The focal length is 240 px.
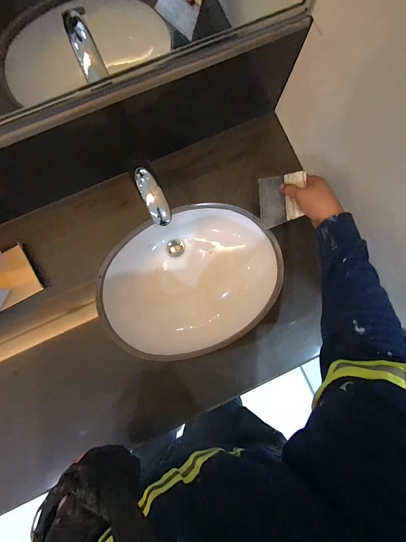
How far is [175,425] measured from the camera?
57.6 cm

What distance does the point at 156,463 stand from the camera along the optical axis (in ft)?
1.763

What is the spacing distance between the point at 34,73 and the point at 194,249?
66.6 cm

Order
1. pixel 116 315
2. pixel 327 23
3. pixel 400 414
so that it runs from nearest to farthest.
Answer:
pixel 400 414, pixel 327 23, pixel 116 315

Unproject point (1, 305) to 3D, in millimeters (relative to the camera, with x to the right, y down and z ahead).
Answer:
(-450, 77, 540)

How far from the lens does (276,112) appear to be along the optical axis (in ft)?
1.923

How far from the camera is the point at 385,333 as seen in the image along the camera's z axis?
33.1 centimetres

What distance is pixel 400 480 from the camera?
0.214 meters

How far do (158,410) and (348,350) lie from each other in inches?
17.82

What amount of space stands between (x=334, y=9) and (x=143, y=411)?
2.717 ft

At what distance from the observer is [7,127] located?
0.362 m

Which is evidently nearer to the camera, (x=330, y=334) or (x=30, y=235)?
(x=330, y=334)

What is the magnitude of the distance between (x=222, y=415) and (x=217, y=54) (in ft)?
2.345

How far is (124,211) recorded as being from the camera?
2.001 feet

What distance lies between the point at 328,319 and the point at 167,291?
1.538 ft

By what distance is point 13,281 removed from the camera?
0.544m

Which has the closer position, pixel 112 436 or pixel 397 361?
pixel 397 361

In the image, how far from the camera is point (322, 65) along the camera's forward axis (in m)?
0.424

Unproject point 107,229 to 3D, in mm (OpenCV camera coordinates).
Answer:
(-244, -107, 614)

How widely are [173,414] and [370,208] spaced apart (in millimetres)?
619

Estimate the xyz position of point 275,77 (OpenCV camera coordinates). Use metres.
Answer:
(0.168, -0.449, 0.560)

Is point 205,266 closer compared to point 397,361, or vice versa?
point 397,361

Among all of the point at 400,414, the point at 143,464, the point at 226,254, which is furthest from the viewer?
the point at 226,254
